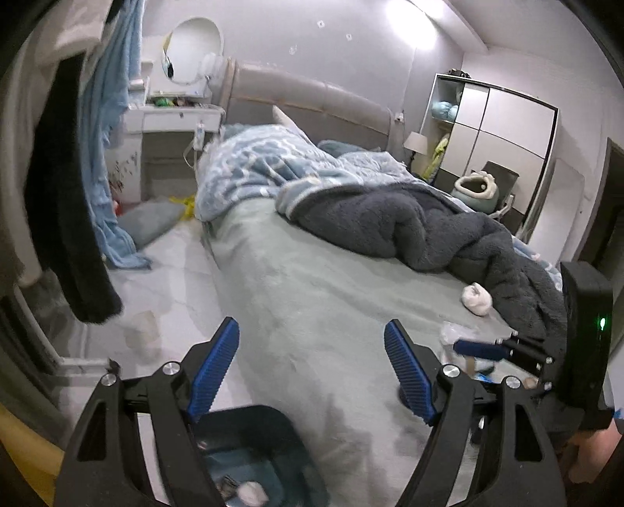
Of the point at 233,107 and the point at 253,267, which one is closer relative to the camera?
the point at 253,267

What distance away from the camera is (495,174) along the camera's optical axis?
1.60 meters

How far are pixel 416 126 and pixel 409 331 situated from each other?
2716mm

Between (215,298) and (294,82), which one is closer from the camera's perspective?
(215,298)

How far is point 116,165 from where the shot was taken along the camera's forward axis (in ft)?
3.23

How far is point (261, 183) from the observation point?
2.195 feet

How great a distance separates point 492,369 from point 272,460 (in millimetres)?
399

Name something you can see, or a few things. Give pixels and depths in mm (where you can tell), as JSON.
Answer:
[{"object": "white dresser", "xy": [176, 117], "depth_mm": 1041}, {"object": "blue quilt", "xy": [257, 164], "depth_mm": 677}, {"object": "dark trash bin", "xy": [250, 452]}]

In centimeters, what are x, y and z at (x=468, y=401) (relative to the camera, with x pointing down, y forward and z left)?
(4.7, 5.5, -5.2)

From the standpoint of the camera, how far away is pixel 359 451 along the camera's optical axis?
191 millimetres

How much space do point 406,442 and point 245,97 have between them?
173.6 cm

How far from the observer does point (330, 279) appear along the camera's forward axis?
0.39 m

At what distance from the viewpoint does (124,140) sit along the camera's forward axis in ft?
3.08

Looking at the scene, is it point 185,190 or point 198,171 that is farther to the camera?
point 185,190

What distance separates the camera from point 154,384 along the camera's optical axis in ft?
0.20

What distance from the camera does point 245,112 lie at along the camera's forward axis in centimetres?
130.9

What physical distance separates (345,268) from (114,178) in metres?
1.46

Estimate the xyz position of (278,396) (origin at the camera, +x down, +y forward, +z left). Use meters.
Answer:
(0.216, 0.327, 0.049)
